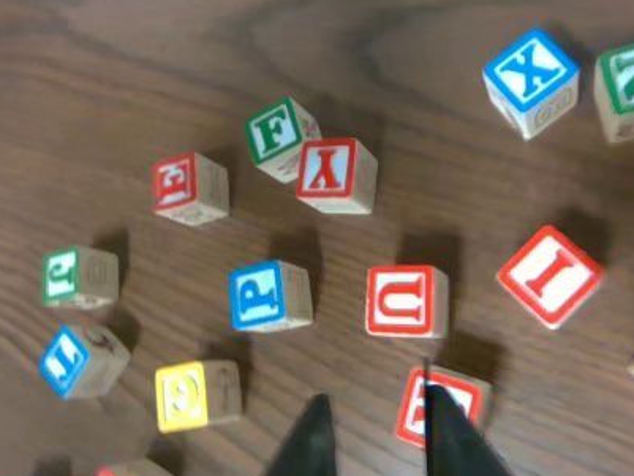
> Kindly provide the distance between the spot at pixel [144, 468] and the spot at pixel [590, 445]. (Unit: millimeters) Format: JSON
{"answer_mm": 228}
> Kindly provide the distance between the spot at pixel [317, 52] and the spot at pixel [220, 465]. (Unit: millimeters) Format: JSON
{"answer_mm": 239}
> Kindly provide the distance between the spot at pixel [211, 11] and the spot at pixel [581, 193]. (Unit: millimeters) Format: JSON
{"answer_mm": 265}
> depth of the spot at pixel [144, 468]
(Unit: millimeters) Format: JSON
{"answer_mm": 287}
